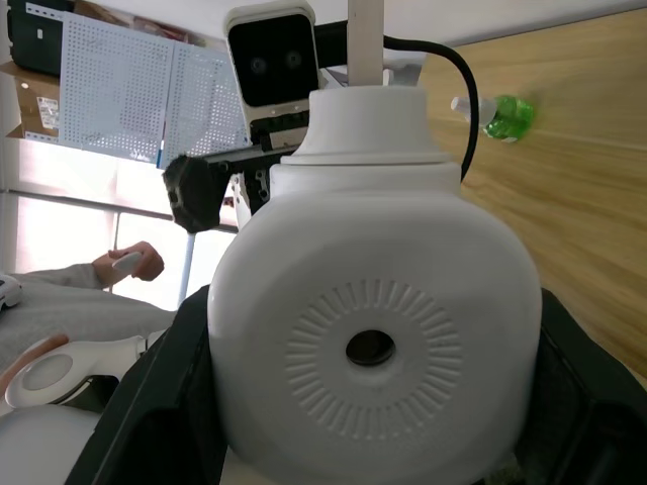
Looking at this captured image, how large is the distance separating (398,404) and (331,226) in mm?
34

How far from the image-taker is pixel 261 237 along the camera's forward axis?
0.07 metres

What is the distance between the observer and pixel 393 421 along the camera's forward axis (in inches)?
2.78

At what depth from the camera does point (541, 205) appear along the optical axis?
0.38 metres

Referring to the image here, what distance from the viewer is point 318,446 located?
0.234 feet

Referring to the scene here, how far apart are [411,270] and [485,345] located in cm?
1.9

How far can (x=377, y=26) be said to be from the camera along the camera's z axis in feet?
0.26

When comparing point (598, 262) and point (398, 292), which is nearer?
point (398, 292)

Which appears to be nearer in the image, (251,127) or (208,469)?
(208,469)

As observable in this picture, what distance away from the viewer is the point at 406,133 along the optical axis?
0.07 m

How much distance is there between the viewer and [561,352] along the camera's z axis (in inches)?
2.54

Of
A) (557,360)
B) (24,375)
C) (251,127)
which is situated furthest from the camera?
(24,375)

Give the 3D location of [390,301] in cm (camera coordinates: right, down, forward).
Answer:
(1.1, 1.0, 6.7)

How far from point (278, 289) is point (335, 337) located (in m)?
0.01

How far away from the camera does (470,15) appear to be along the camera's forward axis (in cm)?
50.9

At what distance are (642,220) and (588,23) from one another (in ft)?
0.72

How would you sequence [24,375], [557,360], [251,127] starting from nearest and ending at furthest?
[557,360]
[251,127]
[24,375]

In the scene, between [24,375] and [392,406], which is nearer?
[392,406]

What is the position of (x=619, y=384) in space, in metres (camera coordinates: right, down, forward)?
(0.045, 0.021, 0.059)

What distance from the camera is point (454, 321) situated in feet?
0.22

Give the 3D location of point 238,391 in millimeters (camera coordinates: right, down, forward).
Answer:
(-15, 26, 69)

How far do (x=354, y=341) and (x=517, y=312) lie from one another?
28 millimetres

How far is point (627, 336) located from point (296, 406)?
0.999ft
